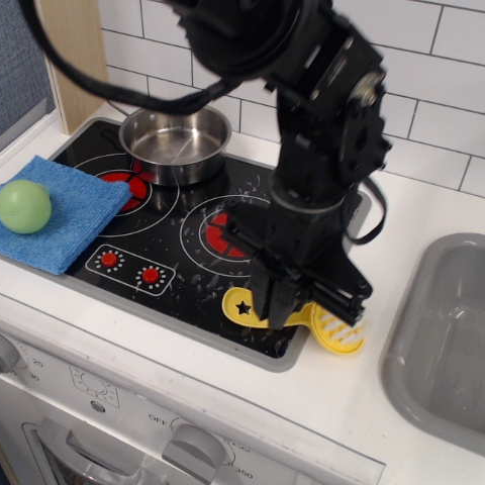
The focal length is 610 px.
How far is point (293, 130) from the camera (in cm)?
29.8
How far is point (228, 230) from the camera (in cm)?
38.6
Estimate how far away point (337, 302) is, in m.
0.349
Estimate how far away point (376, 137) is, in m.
0.294
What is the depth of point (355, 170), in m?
0.299
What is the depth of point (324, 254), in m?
0.350
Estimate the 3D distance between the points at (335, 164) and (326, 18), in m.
0.086
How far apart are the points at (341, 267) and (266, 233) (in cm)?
4.6
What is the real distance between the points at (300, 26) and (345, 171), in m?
0.108
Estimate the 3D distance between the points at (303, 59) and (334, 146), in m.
0.068
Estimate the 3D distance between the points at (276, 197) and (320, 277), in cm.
5.6
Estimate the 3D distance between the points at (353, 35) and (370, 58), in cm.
2.2
